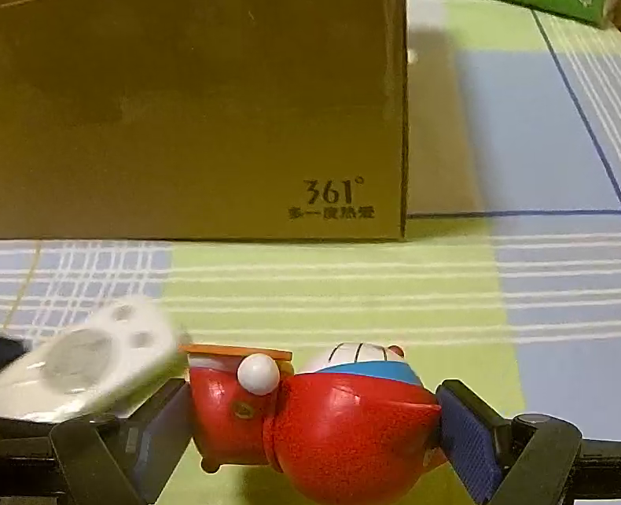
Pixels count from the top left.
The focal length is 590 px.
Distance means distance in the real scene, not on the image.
[INFO] Euclidean the point at (0, 460)–the point at (448, 213): 0.230m
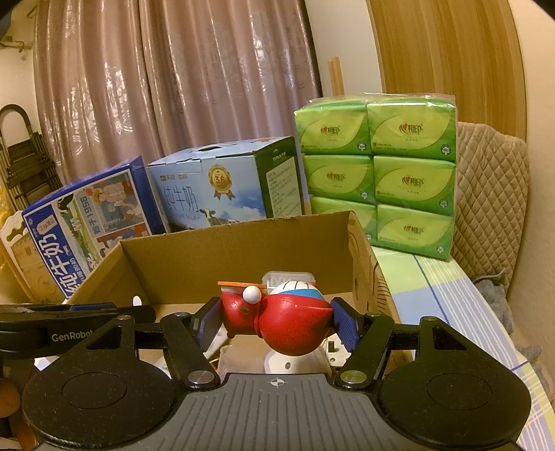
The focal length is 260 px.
[INFO] Euclidean the point at (417, 212)–the point at (471, 275): 0.396m
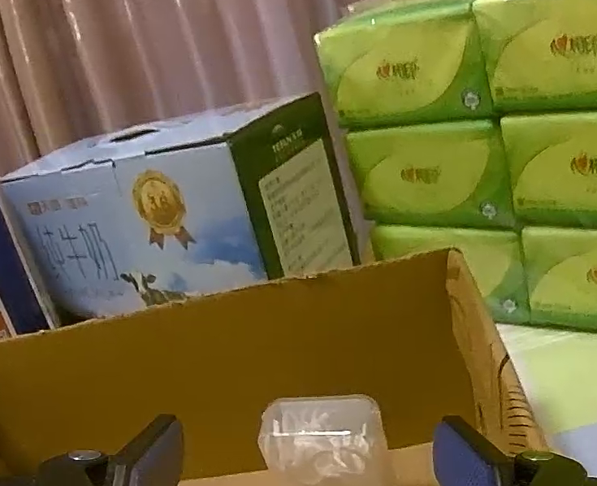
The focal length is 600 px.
[INFO] Euclidean the point at (64, 437)–the point at (252, 229): 0.186m
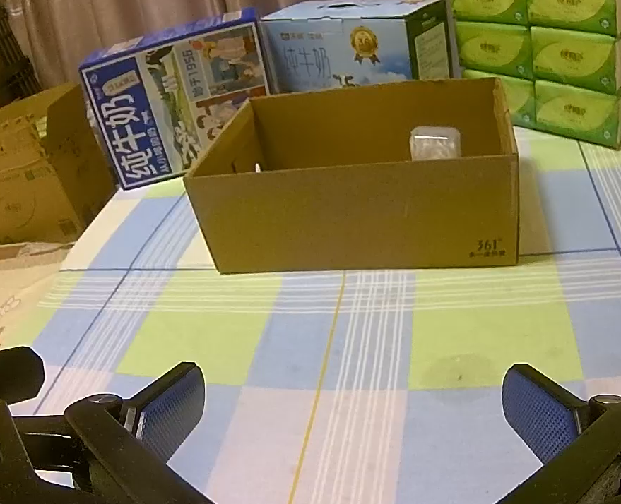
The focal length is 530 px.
[INFO] Euclidean the point at (479, 466)–the point at (448, 130): 0.388m
